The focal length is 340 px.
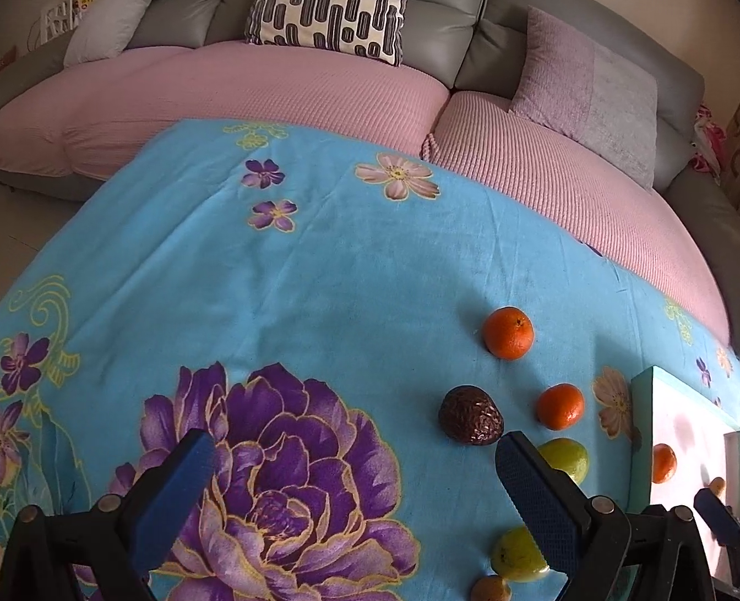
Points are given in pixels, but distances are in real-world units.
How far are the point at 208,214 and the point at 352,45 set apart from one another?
619 millimetres

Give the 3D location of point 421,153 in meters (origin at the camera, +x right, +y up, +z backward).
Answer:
(0.077, 0.216, -0.461)

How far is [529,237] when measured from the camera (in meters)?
0.325

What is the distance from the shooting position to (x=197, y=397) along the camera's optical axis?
0.170 m

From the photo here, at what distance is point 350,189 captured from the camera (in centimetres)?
30.6

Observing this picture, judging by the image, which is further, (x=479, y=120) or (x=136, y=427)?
(x=479, y=120)

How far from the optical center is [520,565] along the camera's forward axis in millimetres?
127

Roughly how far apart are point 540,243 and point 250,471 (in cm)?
33.4

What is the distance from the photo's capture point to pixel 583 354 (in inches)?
10.04

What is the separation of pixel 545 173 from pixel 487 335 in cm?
36.3

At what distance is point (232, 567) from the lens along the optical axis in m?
0.121

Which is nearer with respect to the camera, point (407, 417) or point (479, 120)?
point (407, 417)

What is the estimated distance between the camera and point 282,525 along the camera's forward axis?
0.142m

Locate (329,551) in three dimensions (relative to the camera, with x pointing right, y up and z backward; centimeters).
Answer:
(-2.0, -13.1, -14.1)

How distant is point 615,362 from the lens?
259 mm

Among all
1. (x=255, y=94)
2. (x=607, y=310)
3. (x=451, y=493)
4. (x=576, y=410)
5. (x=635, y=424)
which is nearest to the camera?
(x=451, y=493)

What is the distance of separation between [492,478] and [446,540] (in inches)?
1.92

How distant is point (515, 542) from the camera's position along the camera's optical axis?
0.138 meters

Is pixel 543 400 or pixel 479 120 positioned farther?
pixel 479 120

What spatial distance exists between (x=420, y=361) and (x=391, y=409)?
0.040 meters

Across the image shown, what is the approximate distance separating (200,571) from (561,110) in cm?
86.1

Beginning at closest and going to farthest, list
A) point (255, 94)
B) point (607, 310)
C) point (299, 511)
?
point (299, 511) → point (607, 310) → point (255, 94)

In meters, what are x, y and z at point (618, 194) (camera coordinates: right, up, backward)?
(0.461, 0.210, -0.483)
